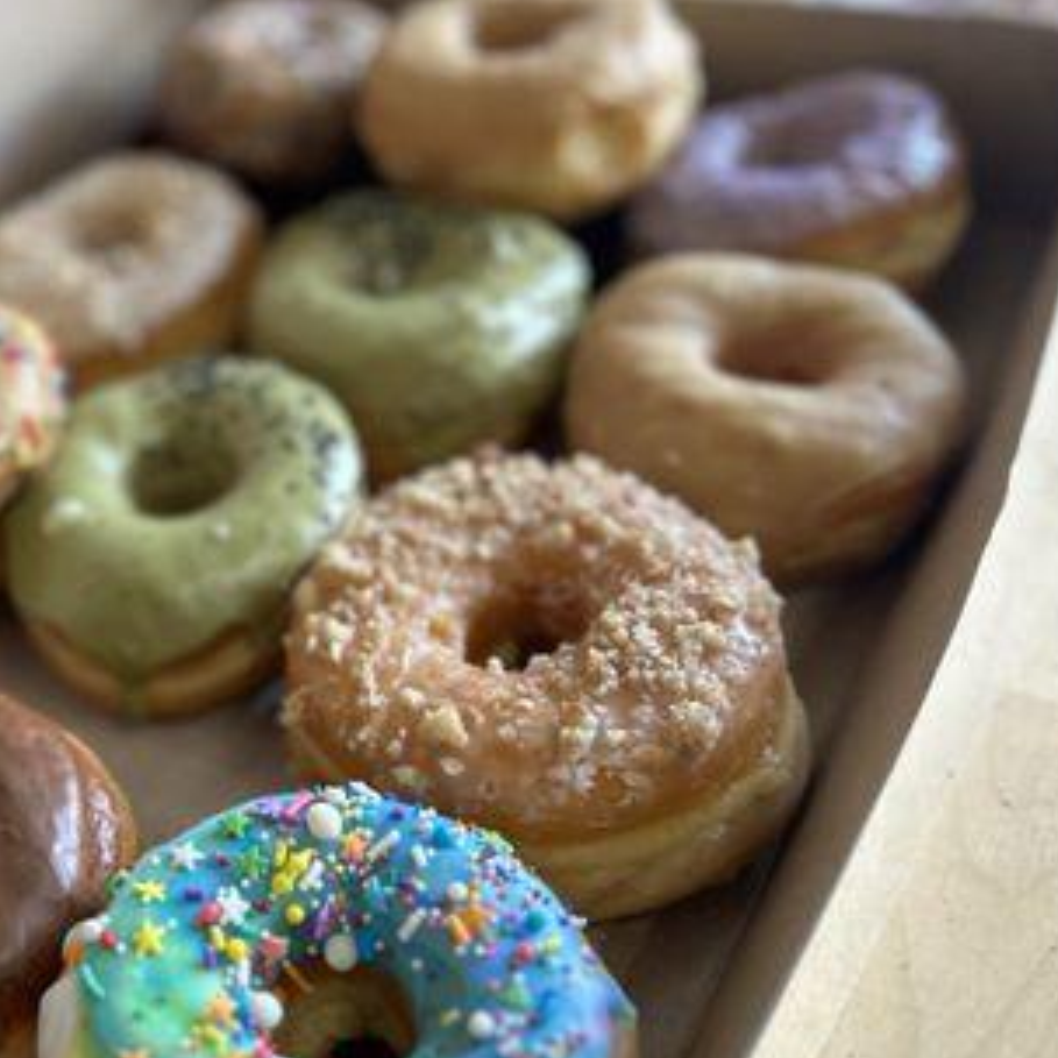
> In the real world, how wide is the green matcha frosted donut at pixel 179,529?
7.9 cm or so.
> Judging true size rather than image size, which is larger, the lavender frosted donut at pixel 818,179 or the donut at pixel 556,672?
The donut.
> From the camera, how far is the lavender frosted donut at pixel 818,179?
I'd estimate 55.4 cm.
